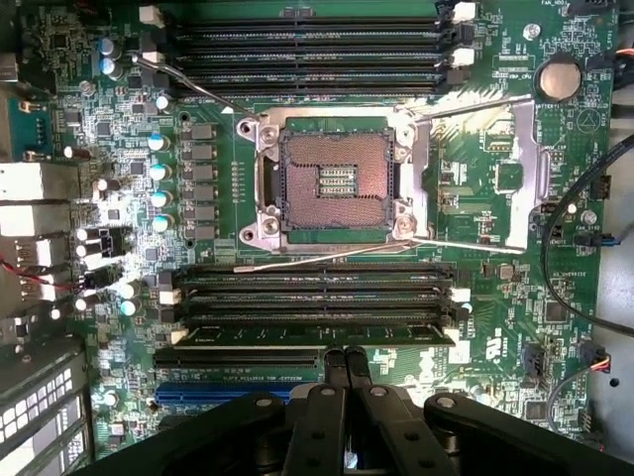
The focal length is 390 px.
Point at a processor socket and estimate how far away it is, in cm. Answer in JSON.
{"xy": [338, 178], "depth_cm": 20.3}
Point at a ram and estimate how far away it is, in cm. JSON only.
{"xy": [317, 334], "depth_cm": 19.8}
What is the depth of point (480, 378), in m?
0.218
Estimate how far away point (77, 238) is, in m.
0.210
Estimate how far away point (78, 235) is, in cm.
19.7
